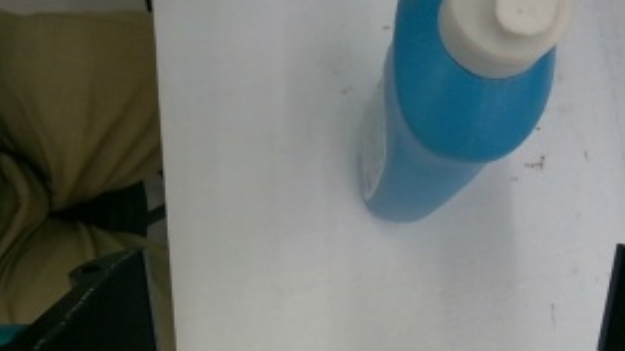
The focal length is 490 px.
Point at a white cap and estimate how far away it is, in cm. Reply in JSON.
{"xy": [505, 5], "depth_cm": 11.7}
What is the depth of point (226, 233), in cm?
30.2
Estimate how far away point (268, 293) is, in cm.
29.8
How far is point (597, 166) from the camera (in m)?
0.31
